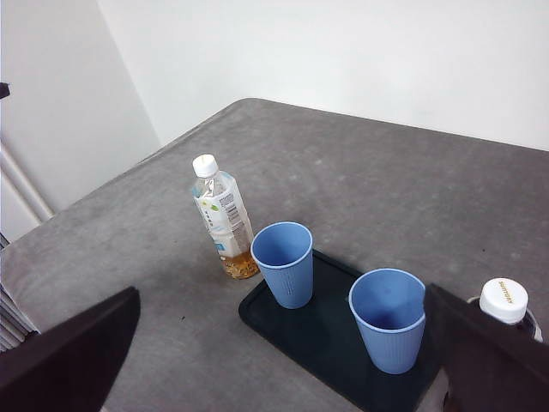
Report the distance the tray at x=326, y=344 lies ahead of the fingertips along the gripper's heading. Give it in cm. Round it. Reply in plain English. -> Measured along the approach axis, the fingertips are short of the tray at x=326, y=344 by 30 centimetres.
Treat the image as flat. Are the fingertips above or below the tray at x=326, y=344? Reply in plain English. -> In the image, the fingertips are above the tray at x=326, y=344.
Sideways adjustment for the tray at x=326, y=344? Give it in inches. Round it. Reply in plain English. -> I need to move sideways to line up with the tray at x=326, y=344, and the move is 2 inches right.
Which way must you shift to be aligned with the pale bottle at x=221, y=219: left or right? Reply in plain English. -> With respect to the fingers, the pale bottle at x=221, y=219 is located on the left.
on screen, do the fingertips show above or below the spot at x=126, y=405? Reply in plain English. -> The fingertips appear above the spot at x=126, y=405 in the picture.
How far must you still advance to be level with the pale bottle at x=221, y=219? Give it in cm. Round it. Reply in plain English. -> In the gripper's forward direction, the gap from the tips to the pale bottle at x=221, y=219 measures 39 centimetres.
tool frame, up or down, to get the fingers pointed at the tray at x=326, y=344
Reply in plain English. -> In the tool frame, pointing straight at the tray at x=326, y=344 requires the gripper to move down.
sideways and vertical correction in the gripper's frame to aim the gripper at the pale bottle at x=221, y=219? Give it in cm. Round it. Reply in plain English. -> To line the gripper up with the pale bottle at x=221, y=219 in its own frame, it should move 8 centimetres left and 14 centimetres down.
